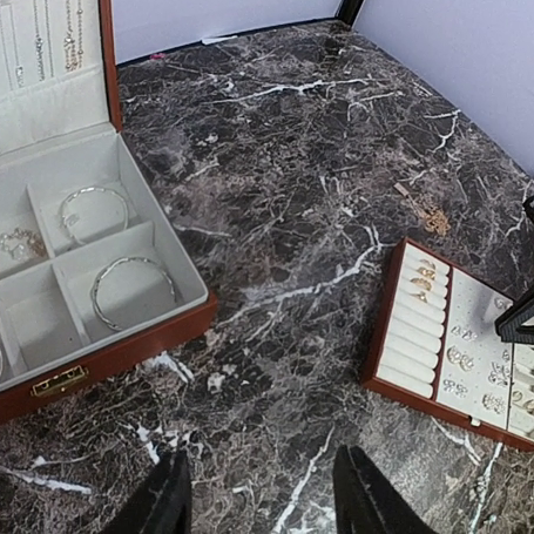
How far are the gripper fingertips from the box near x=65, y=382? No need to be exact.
The box near x=65, y=382 is 0.17m away.
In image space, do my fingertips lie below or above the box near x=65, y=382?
The fingertips appear below the box near x=65, y=382 in the picture.
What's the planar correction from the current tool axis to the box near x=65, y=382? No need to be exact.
You'd move 0.12m to the left and 0.07m down.
